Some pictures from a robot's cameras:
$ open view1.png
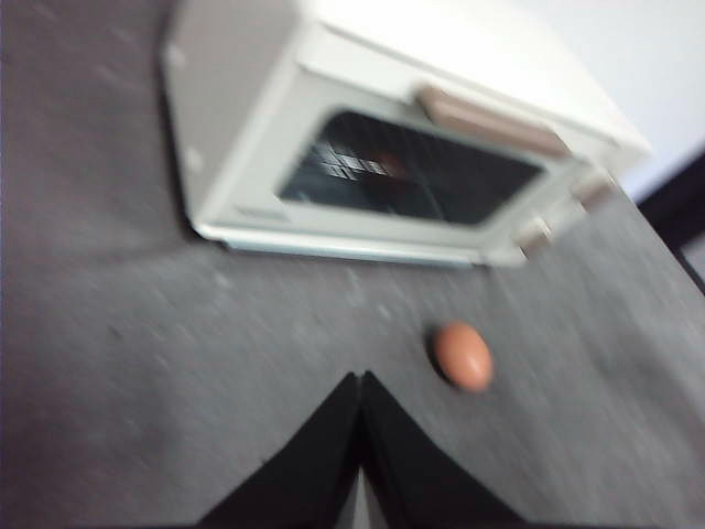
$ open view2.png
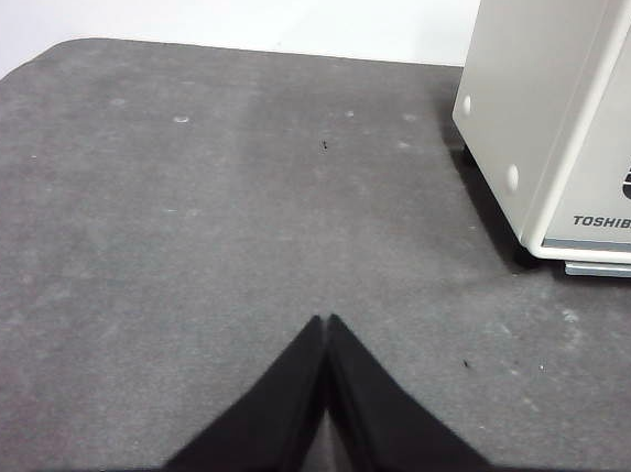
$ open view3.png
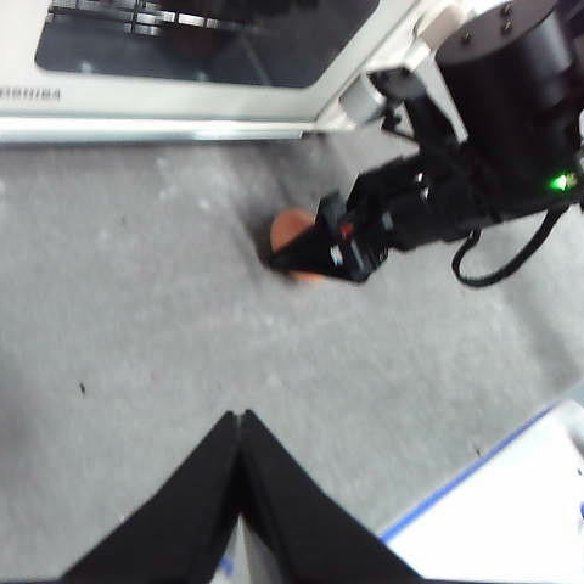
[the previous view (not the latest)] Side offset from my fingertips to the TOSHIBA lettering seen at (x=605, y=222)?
My estimate is 164 millimetres to the right.
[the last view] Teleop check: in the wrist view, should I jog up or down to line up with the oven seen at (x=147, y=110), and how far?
Should be 55 millimetres up.
